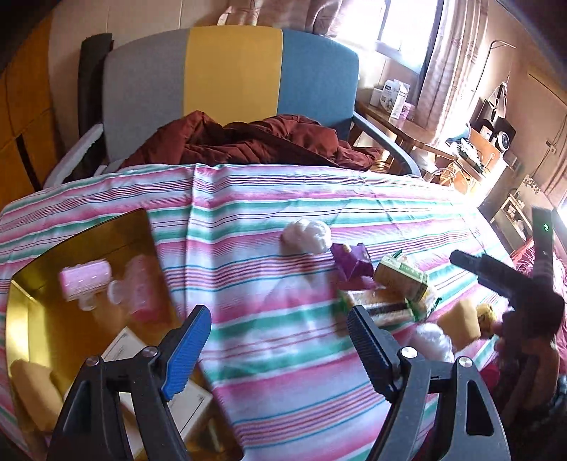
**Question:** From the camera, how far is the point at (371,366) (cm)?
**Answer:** 7.8 cm

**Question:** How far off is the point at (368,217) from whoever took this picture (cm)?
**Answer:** 36.8 cm

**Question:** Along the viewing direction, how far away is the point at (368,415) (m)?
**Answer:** 0.164 m

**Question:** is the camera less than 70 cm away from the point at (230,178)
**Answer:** yes

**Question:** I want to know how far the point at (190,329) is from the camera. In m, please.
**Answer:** 0.091 m

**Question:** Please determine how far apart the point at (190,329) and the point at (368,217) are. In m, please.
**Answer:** 0.356 m

